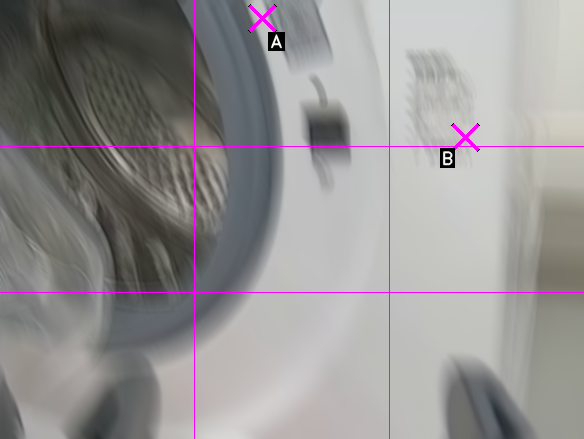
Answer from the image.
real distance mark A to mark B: 121 millimetres
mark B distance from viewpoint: 353 millimetres
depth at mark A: 382 millimetres
